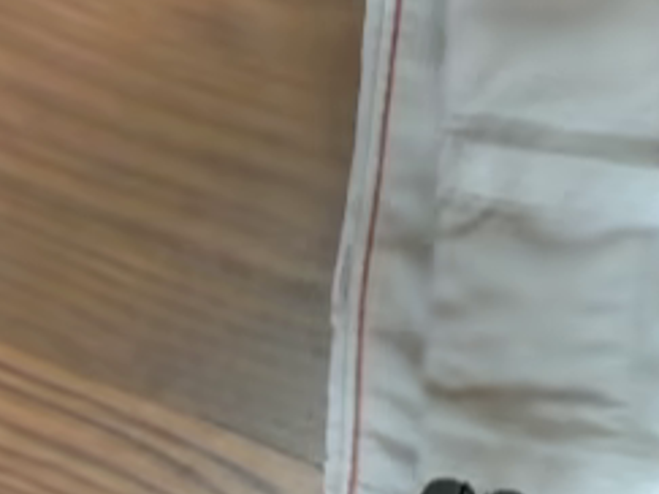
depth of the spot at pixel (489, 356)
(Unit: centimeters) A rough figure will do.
Approximately 18 centimeters.

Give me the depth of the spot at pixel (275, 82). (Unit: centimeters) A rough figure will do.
18 centimeters.

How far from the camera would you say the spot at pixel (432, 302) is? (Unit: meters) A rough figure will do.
The spot at pixel (432, 302) sits about 0.18 meters away.

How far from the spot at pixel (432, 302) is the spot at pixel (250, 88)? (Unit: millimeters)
Looks like 56 millimeters.

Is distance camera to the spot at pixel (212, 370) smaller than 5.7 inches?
no

